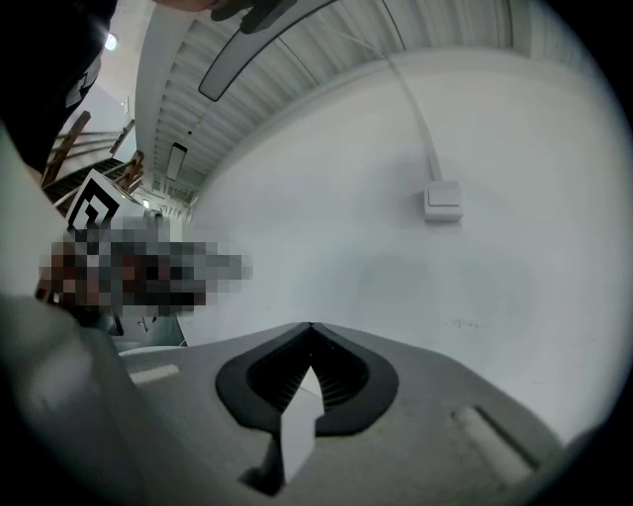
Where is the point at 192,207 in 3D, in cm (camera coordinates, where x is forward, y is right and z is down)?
(255.6, -254.4, -88.2)

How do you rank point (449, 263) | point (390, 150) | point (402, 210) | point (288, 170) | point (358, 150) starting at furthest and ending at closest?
point (288, 170) → point (358, 150) → point (390, 150) → point (402, 210) → point (449, 263)

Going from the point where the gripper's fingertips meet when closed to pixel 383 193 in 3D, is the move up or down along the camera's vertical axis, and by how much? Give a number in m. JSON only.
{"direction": "up", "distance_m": 0.211}

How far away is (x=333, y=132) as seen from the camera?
556mm

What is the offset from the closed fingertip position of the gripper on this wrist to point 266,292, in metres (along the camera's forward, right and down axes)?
(0.473, -0.187, 0.121)

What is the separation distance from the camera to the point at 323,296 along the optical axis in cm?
42.8

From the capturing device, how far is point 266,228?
668mm

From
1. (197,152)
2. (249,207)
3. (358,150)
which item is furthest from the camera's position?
(197,152)

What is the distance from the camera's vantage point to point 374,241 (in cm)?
37.6

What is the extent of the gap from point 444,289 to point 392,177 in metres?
0.322

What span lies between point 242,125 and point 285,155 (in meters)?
1.246

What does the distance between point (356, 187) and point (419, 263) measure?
0.288m

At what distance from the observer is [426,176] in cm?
32.0

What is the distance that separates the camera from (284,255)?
1.837 ft

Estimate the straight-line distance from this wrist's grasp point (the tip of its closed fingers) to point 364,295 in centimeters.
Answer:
29.7

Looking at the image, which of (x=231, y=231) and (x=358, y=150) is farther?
(x=231, y=231)

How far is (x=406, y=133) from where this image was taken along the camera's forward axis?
1.210 ft

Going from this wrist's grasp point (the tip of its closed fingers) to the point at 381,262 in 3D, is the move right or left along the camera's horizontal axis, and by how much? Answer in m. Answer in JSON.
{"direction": "right", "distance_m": 0.175}

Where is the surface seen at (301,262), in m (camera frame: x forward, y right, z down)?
(0.505, -0.045, 0.045)

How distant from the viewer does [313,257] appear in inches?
18.95

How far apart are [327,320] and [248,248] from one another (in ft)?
1.760

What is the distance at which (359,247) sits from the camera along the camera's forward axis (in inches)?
15.64

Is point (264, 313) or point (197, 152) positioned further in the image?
point (197, 152)

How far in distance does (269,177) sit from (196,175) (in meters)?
2.920

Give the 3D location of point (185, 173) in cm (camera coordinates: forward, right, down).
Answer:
(223.3, -256.1, -150.9)

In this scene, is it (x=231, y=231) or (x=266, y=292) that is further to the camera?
(x=231, y=231)

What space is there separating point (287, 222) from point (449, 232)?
1.737 feet
